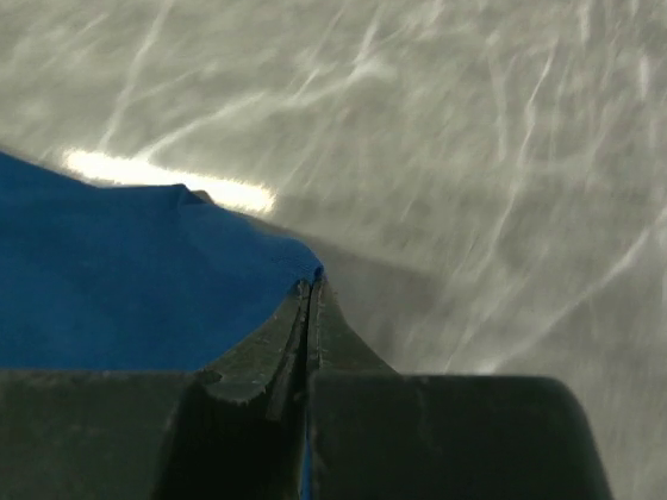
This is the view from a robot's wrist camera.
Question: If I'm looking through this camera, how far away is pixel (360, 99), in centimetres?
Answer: It's about 25.3 cm away.

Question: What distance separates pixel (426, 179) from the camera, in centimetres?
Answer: It's 24.9 cm away.

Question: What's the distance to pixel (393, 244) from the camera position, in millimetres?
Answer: Depth: 252 mm.

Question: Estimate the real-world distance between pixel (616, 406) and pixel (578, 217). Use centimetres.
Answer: Close to 9.8 cm.

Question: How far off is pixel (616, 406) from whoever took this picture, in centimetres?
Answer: It's 23.9 cm away.

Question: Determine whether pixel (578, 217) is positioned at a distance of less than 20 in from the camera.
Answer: yes

